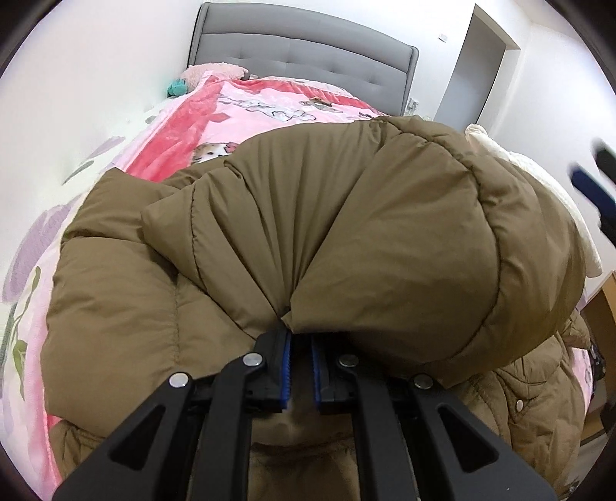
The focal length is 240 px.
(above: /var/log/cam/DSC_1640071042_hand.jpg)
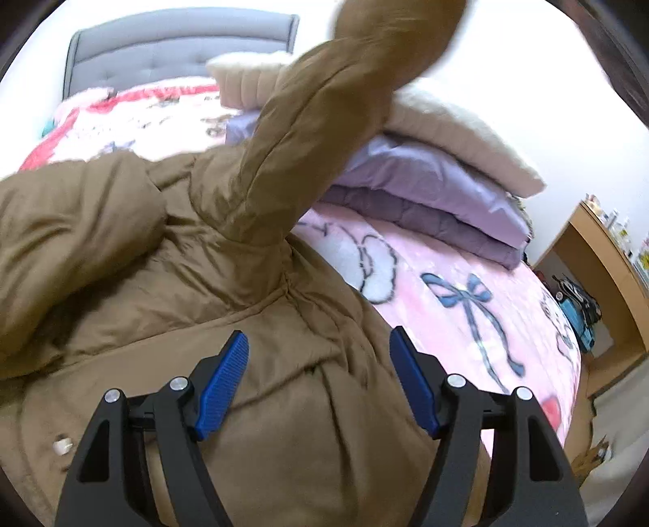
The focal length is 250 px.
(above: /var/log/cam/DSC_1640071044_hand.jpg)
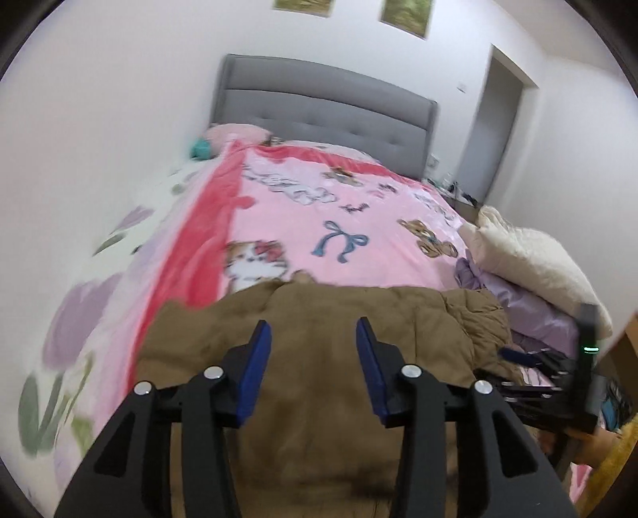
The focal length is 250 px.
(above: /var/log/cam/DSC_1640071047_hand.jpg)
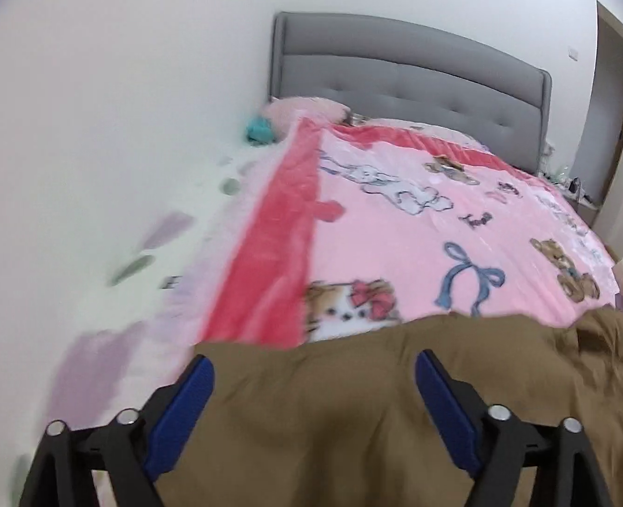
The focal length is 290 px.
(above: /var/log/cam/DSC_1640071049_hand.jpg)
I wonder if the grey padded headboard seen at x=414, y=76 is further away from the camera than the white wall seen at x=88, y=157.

Yes

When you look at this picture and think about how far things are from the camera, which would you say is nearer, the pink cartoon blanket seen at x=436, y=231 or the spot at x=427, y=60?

pink cartoon blanket seen at x=436, y=231

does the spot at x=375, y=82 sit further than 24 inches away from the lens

Yes

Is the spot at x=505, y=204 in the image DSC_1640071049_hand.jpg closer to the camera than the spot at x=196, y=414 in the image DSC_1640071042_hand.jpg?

No

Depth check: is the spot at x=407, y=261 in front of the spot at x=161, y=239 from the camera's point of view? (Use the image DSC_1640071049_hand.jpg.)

Yes

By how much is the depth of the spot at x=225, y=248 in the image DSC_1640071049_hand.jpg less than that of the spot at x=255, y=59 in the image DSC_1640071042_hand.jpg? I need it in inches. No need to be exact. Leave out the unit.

24

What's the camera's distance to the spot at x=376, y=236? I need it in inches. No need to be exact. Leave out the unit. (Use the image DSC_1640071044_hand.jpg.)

13

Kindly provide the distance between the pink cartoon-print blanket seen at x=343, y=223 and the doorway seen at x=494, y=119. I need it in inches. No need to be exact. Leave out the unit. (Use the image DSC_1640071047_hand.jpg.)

123

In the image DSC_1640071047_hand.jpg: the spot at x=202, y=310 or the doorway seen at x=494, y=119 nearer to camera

spot at x=202, y=310

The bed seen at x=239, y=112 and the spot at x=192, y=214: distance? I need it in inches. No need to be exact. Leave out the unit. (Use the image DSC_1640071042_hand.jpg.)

25

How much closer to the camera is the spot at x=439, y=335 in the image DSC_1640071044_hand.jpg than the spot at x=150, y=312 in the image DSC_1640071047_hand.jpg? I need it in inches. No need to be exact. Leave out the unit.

3

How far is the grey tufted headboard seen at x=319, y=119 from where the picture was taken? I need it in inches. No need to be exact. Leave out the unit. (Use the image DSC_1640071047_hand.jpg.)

54

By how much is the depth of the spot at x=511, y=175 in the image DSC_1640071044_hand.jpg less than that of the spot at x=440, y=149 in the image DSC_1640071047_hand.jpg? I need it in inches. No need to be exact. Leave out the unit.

55

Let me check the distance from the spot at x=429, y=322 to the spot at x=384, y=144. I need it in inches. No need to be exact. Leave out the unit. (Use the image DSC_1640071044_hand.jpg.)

9

